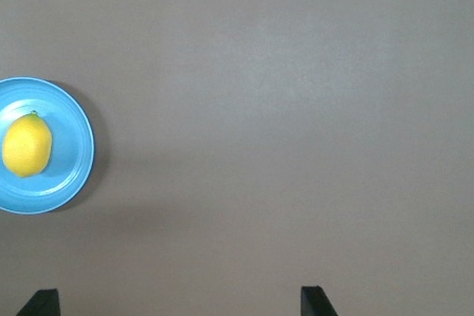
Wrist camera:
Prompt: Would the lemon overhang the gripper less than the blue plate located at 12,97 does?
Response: yes

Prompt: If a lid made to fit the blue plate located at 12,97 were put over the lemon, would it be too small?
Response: no

